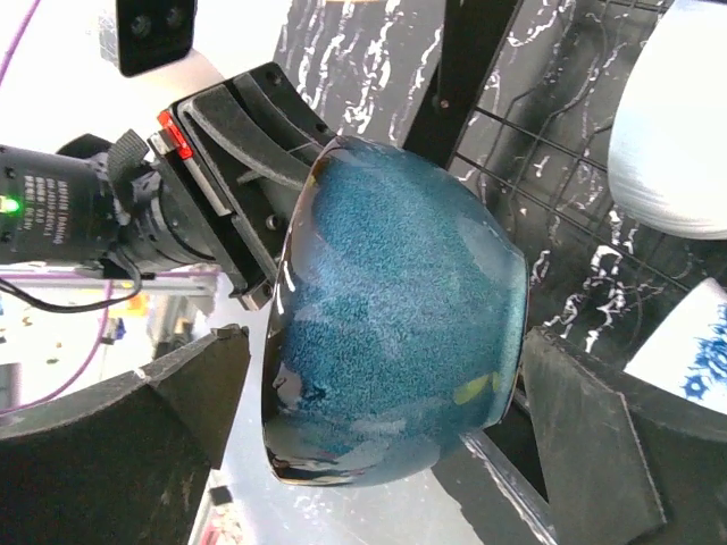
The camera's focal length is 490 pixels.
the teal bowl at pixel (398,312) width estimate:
7.1 cm
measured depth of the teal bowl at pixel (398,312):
12.8 cm
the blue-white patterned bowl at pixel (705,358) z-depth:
18.0 cm
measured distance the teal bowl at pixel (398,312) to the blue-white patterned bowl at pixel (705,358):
12.6 cm
